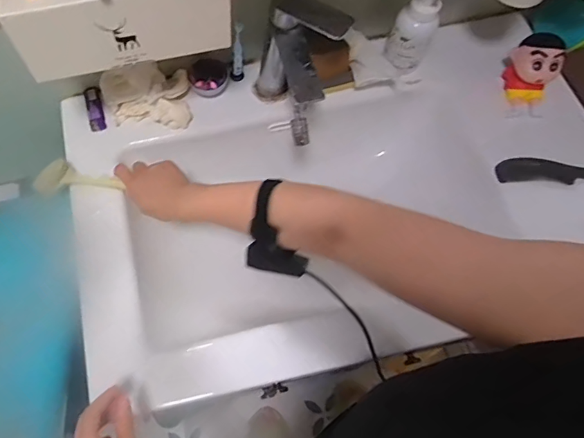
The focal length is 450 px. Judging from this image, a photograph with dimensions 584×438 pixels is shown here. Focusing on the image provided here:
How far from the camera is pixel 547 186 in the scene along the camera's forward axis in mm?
722

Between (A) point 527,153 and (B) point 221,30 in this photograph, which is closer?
(B) point 221,30

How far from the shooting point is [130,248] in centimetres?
61.7

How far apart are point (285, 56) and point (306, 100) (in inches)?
2.96

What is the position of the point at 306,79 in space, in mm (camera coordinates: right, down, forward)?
(16, -177, 582)

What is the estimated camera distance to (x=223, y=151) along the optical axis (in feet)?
2.534

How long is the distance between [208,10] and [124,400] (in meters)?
0.427

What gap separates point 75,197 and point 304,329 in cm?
37.6

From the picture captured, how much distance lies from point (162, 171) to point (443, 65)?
0.491 meters

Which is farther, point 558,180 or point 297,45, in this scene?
point 558,180

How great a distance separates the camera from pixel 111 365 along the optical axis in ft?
1.836

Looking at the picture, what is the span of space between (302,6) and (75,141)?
0.417 meters

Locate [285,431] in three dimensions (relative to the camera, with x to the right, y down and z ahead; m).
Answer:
(-0.026, 0.602, 1.314)

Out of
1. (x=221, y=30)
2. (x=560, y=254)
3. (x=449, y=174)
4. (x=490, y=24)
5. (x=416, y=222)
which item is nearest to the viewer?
(x=560, y=254)

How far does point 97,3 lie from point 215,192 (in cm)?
24.3

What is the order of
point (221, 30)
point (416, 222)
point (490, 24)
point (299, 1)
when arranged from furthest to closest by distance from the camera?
1. point (490, 24)
2. point (299, 1)
3. point (221, 30)
4. point (416, 222)

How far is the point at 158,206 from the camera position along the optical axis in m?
0.573

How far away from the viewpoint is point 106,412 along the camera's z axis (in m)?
0.452

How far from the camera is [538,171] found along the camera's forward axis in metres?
0.726

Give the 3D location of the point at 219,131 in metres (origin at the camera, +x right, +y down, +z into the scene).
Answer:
(-0.124, -0.148, 0.747)

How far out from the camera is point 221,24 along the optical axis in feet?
1.651

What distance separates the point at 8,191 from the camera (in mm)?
836

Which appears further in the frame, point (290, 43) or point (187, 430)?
point (187, 430)
